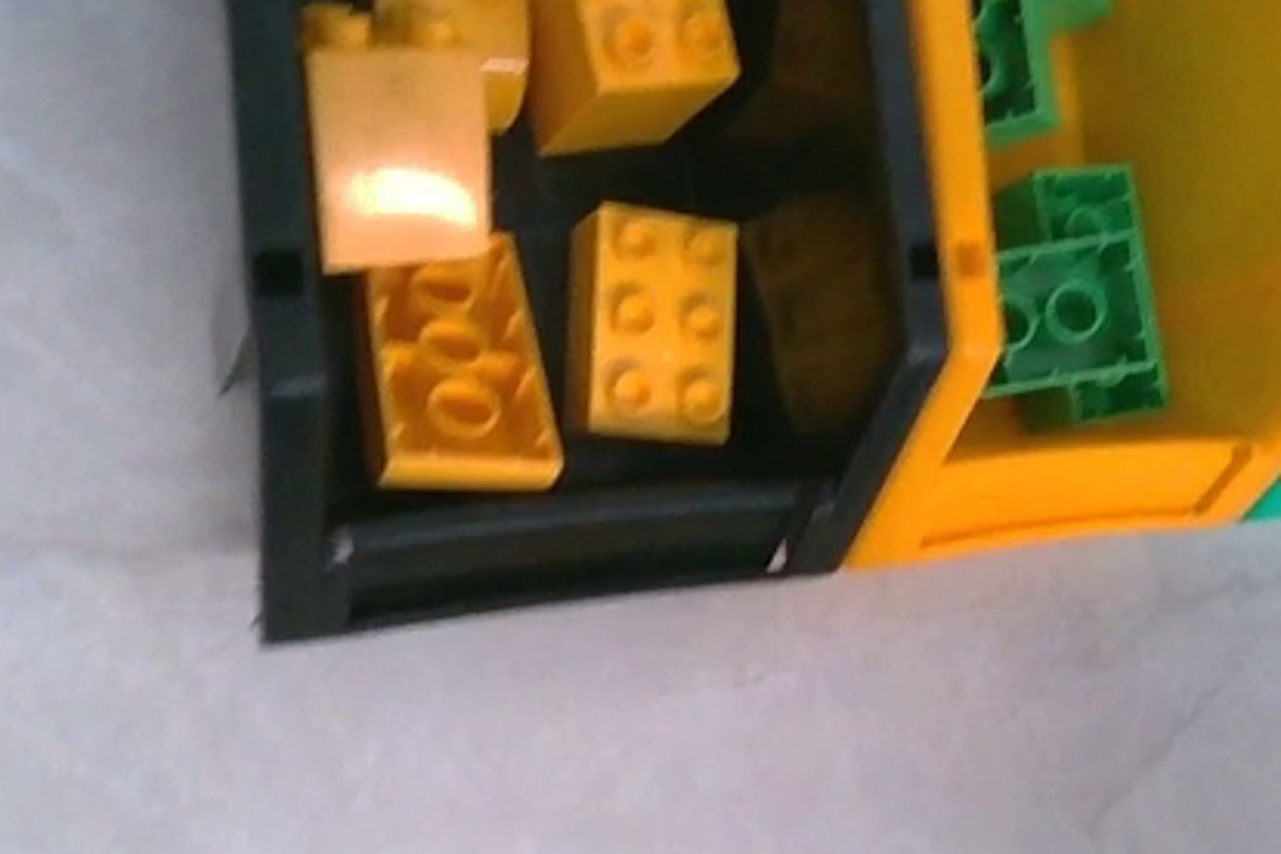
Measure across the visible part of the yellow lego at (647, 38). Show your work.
Real span ≈ 4.0 cm
Opposite edges: (536, 42), (731, 36)
Apparent span = √((731 − 536)² + (42 − 36)²) = 195 px
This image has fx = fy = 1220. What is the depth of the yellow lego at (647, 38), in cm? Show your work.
Depth = focal length × real span ÷ apparent span = 1220 × 4.0 ÷ 195 = 25.0 cm
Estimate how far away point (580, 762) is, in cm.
27.1
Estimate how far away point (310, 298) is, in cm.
17.5
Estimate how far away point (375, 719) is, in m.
0.25
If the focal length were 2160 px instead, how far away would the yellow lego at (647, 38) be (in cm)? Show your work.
Depth = focal length × real span ÷ apparent span = 2160 × 4.0 ÷ 195 = 44.3 cm
